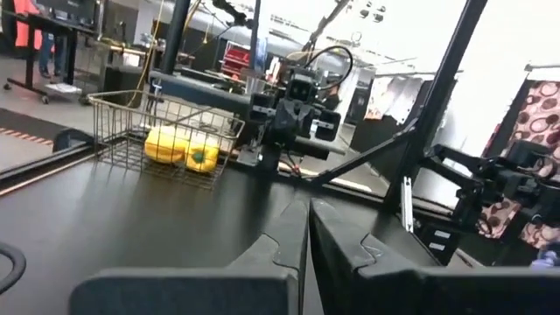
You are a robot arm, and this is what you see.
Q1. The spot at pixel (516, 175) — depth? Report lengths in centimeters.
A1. Depth: 64.5 centimeters.

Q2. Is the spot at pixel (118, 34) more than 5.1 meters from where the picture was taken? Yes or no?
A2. no

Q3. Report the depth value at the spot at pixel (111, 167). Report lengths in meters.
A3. Looks like 0.522 meters.

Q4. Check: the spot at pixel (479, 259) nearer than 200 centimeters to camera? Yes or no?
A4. no

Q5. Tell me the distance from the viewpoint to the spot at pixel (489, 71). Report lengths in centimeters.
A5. Maybe 333.4 centimeters.

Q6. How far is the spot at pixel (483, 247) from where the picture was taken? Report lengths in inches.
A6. Around 108.8 inches.

